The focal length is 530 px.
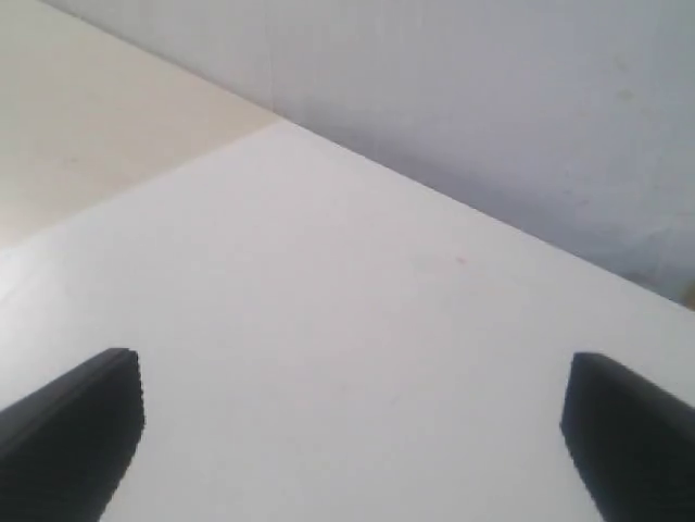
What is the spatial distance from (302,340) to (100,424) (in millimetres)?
416

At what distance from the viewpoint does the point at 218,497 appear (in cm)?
39.1

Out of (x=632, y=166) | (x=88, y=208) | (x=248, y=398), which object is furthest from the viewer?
(x=88, y=208)

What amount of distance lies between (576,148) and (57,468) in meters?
0.593

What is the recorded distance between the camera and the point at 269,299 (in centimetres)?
55.3

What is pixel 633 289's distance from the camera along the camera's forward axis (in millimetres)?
616

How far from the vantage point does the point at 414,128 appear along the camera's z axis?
710mm

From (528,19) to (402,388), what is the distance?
388 mm

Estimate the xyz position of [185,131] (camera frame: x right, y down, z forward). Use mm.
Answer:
(-248, -163, 825)

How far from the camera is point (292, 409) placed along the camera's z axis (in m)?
0.452

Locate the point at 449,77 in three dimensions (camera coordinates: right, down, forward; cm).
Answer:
(12.3, -19.0, 64.0)

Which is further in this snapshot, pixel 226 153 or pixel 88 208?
pixel 226 153

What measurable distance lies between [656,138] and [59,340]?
59.7cm

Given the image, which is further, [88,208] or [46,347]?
[88,208]

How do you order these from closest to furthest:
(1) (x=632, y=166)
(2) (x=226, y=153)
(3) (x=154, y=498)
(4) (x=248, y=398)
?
(3) (x=154, y=498)
(4) (x=248, y=398)
(1) (x=632, y=166)
(2) (x=226, y=153)

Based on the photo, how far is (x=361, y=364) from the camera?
0.495 meters

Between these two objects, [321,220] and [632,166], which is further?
[321,220]

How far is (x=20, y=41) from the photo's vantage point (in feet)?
3.428

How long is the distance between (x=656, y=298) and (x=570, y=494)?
0.295m

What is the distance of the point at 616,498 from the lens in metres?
0.100

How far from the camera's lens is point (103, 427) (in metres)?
0.102

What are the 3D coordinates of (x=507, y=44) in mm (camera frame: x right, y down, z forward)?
(173, -206, 576)

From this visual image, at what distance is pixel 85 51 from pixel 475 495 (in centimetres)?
102.9
